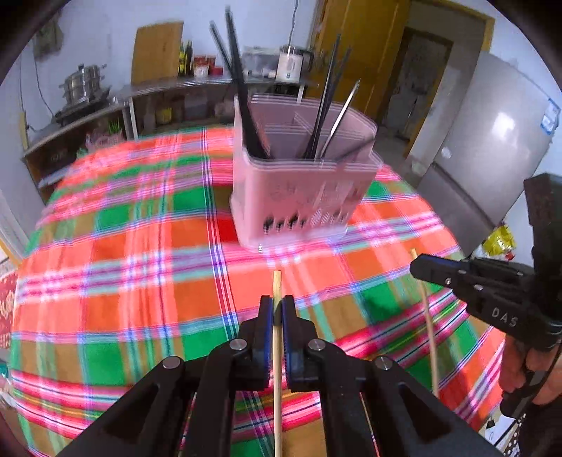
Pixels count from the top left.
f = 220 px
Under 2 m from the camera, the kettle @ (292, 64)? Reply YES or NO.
YES
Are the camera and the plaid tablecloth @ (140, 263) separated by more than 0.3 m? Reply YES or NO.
NO
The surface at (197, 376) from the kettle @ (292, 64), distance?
~1.400 m
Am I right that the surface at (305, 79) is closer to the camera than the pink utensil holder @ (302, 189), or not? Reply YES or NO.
NO
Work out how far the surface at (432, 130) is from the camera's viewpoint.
~1.958 m
